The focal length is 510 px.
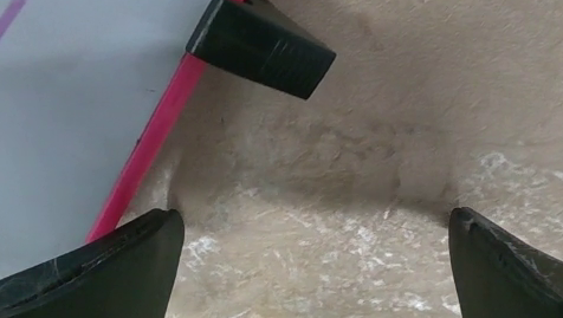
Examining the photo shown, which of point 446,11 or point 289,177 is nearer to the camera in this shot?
point 446,11

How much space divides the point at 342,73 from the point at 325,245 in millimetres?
54

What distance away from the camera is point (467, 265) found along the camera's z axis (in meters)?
0.125

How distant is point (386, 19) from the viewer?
5.04 inches

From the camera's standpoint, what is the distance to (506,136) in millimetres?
137

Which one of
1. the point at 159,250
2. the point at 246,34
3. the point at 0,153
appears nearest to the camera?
the point at 246,34

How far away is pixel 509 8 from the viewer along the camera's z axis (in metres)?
0.123

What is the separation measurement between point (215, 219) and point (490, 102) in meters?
0.087

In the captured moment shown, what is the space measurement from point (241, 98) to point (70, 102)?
4.7cm

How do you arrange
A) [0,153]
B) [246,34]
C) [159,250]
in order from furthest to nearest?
[0,153] → [159,250] → [246,34]

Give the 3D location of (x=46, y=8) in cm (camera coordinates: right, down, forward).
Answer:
(-6.0, -3.9, 13.7)

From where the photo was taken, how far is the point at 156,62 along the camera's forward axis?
13.9 centimetres

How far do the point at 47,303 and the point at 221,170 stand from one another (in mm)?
72

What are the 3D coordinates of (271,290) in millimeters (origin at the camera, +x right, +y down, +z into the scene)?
(-3, 42, 166)

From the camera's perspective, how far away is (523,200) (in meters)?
0.144

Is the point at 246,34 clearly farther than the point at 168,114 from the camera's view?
No

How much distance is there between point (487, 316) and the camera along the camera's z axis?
10.9cm

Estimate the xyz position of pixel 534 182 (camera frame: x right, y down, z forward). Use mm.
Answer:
(73, 7, 141)

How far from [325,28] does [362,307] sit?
0.090m

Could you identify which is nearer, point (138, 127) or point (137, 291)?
point (137, 291)

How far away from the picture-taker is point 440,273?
157 mm

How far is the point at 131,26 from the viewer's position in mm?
136

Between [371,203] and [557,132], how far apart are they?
0.056 meters
